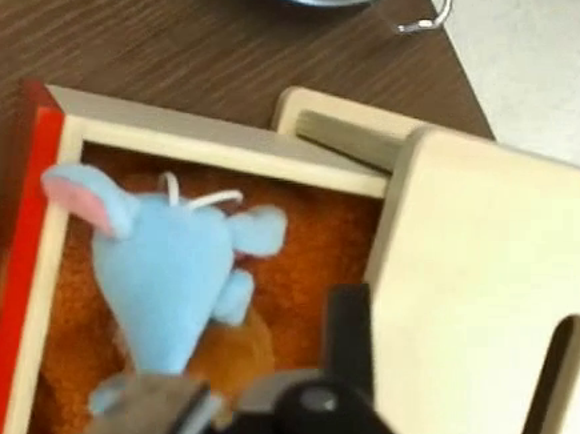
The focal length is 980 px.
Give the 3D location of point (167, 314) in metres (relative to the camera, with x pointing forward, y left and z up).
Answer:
(0.243, 0.030, -0.024)

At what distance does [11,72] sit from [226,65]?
7.3 cm

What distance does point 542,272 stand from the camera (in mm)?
286

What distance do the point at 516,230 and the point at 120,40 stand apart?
153mm

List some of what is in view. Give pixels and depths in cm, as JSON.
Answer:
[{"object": "toy", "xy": [163, 270], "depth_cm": 24.3}]

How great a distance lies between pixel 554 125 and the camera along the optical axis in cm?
119.7

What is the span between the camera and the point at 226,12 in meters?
0.35

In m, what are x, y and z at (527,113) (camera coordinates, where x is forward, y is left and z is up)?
(1.180, -0.292, 0.127)

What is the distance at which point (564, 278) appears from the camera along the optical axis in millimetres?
289

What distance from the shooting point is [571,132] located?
120.9 cm

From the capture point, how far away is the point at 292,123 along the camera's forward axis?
35.7cm

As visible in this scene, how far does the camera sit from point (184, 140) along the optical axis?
0.816ft

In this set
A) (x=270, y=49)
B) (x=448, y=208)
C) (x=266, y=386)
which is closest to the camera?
(x=266, y=386)

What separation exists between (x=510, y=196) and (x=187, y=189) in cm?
9.2

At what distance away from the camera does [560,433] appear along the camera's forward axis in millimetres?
303

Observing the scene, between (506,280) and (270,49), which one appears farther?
(270,49)

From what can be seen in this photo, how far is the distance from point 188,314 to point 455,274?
7.9 centimetres
